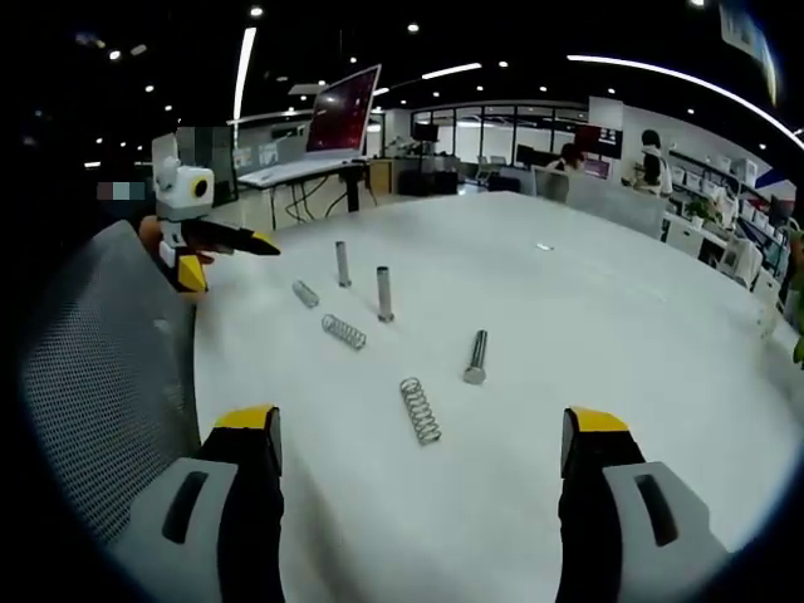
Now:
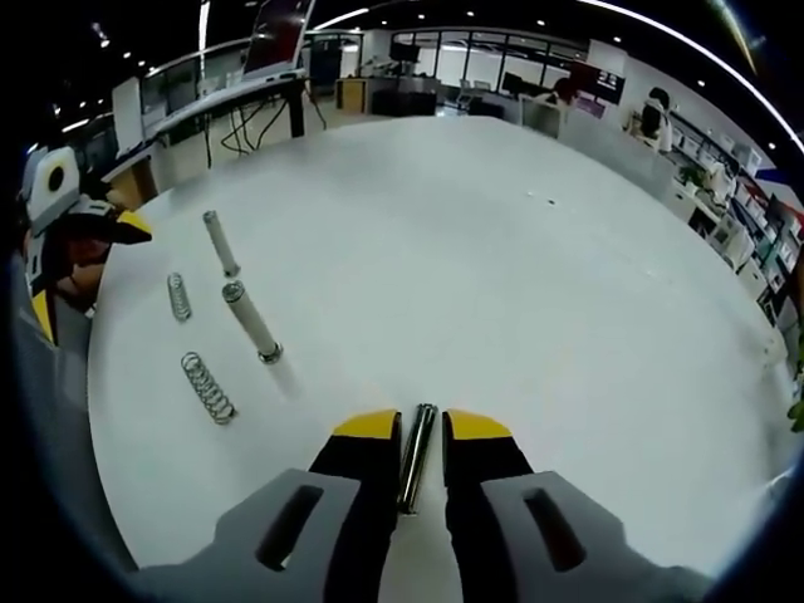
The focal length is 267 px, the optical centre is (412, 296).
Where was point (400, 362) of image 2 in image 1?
[463, 319]
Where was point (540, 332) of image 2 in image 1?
[541, 310]
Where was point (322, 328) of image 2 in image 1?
[416, 307]
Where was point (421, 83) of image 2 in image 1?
[442, 162]
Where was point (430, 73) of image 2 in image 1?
[449, 151]
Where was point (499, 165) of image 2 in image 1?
[513, 229]
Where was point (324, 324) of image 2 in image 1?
[417, 306]
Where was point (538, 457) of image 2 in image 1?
[547, 360]
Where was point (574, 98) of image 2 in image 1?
[580, 161]
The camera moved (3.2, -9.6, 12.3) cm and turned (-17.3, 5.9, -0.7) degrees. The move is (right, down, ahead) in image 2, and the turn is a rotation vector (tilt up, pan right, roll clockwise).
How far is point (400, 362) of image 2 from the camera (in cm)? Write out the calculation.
Match in image 1: (463, 319)
Lens distortion: small
With the camera's turn undone = (463, 319) rotated by (17.3, -5.9, 0.7) degrees = (436, 238)
Parallax in y = 238 - 362 = -124 px
Pixels from centre = 238 - 296 = -58 px
Depth = (focal length · move down - pixels from centre · move ahead) / parallax = (267 · (-9.6) - (-58) · 12.3) / (-124) = (-2563.2 - (-713.4)) / (-124) = -1849.8 / (-124) = 14.9 cm
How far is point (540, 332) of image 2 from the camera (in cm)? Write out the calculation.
Match in image 1: (541, 310)
Lens distortion: too large to triangulate
Depth ≈ 17.1 cm
